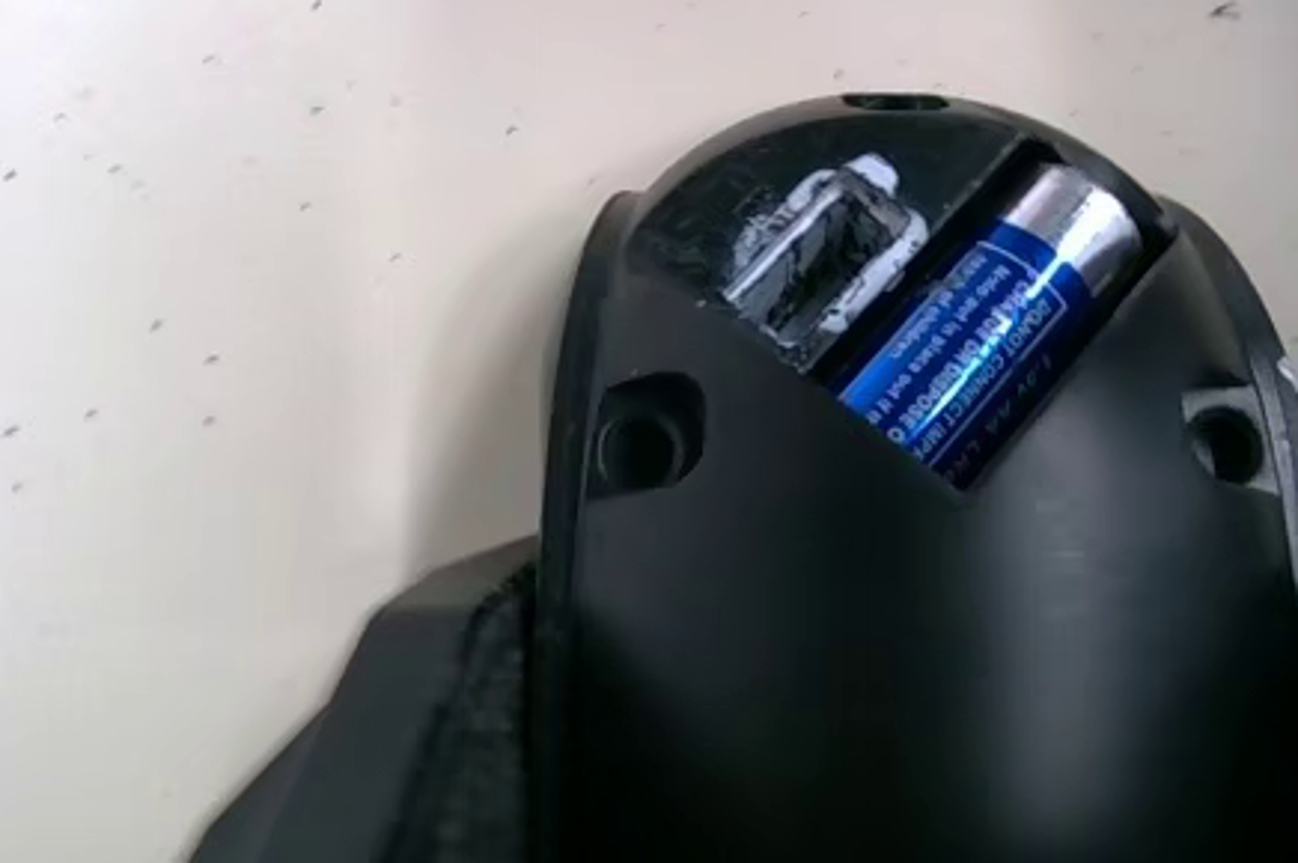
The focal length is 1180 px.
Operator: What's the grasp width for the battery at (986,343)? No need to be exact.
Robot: Around 1 centimeter
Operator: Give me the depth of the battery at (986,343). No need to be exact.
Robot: Around 9 centimeters
